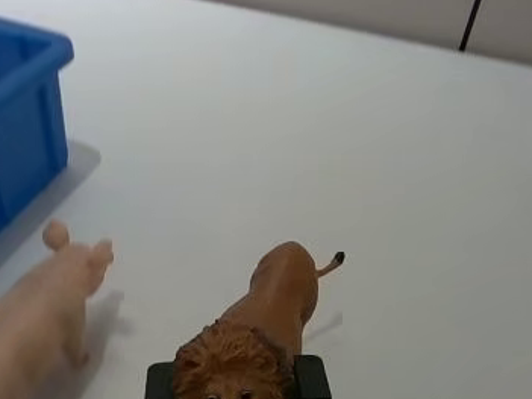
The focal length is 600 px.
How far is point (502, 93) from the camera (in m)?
0.419
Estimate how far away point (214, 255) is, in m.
0.292
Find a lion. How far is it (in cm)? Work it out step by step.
Position in the image: (232, 370)
Edge pixels: (193, 339), (293, 374)
Span in pixels = sqrt((293 - 193)^2 + (374 - 339)^2) = 106 px
Real span ≈ 2.9 cm
Distance = focal length * real span / span in pixels = 600 * 2.9 / 106 = 16.4 cm
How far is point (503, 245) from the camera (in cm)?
30.4
